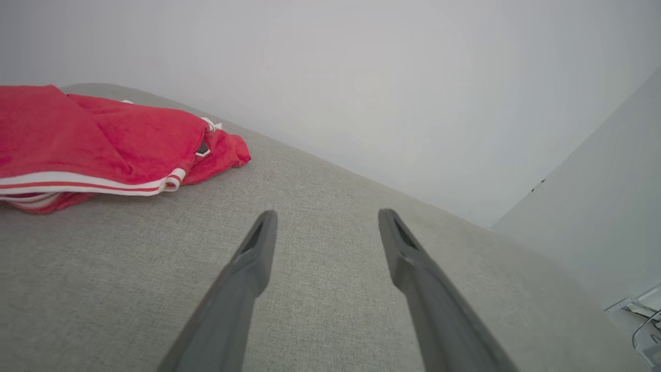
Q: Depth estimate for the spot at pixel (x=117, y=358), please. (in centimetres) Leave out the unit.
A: 14.8
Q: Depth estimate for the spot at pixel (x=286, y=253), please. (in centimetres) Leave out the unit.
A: 25.1
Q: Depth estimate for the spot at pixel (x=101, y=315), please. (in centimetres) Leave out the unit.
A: 16.0
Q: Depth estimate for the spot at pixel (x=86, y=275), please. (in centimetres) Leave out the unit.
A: 17.2
